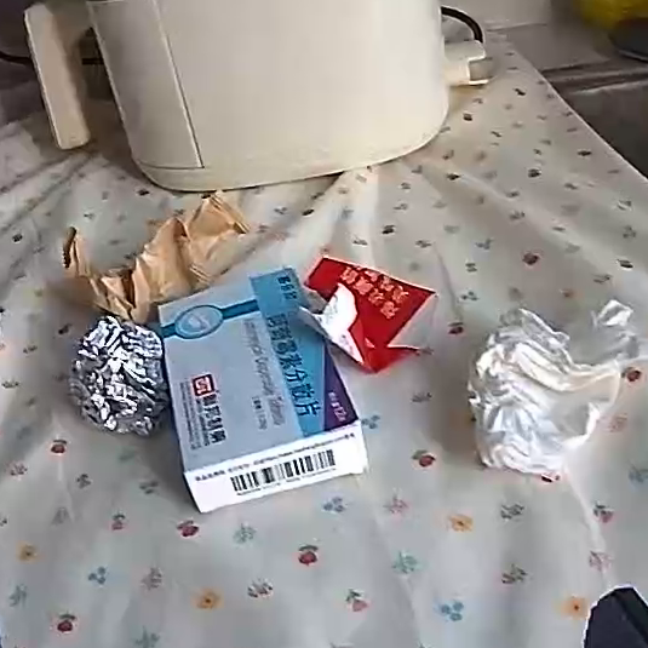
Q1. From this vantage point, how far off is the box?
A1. I'd say 267 mm.

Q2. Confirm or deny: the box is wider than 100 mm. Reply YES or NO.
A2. NO

